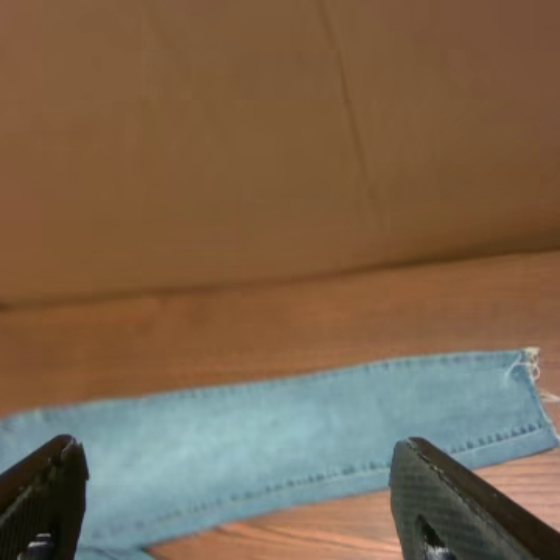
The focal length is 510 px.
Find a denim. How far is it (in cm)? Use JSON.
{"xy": [212, 456], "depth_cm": 69.9}
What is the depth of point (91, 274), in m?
0.920
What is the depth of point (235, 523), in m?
0.630
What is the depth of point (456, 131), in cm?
52.8
